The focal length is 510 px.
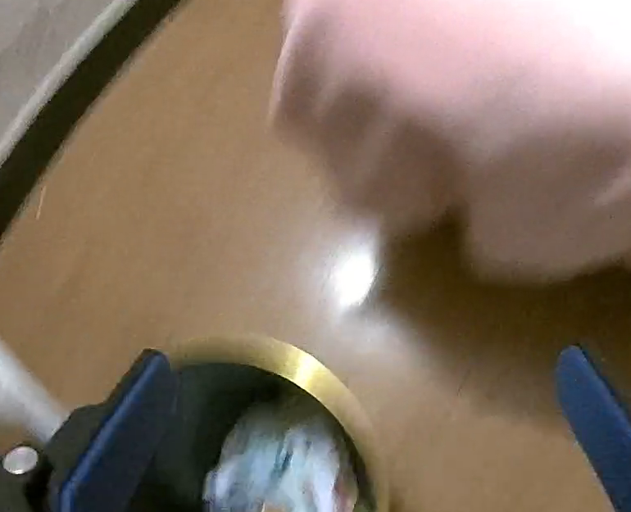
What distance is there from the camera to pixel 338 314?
2.198ft

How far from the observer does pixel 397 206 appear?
0.46 metres

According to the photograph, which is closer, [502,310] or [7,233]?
[502,310]

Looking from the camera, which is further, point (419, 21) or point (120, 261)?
point (120, 261)

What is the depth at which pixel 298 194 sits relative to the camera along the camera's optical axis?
2.470ft

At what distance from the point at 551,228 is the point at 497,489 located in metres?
0.37

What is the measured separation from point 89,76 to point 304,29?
72.8cm

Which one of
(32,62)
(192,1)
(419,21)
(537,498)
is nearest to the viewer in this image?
(419,21)

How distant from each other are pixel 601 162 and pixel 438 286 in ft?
1.31

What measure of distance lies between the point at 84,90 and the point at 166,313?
1.648 feet

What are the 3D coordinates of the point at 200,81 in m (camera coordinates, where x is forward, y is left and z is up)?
(0.886, 0.220, 0.320)

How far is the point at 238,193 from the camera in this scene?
77.3 centimetres

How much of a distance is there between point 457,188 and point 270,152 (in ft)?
1.56

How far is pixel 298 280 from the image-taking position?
0.70 m

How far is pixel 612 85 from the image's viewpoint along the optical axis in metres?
0.24

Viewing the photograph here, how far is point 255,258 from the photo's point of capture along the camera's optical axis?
0.73m

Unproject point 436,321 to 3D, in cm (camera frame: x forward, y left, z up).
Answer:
(64.0, -15.6, -8.6)

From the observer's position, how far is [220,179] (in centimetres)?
79.0

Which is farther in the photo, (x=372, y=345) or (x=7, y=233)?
(x=7, y=233)

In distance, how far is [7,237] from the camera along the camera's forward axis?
84.5cm

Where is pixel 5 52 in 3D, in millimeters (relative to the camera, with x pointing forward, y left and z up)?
(691, 539, 330)

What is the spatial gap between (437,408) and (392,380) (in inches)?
2.66

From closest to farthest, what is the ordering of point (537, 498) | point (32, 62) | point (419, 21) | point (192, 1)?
1. point (419, 21)
2. point (537, 498)
3. point (32, 62)
4. point (192, 1)
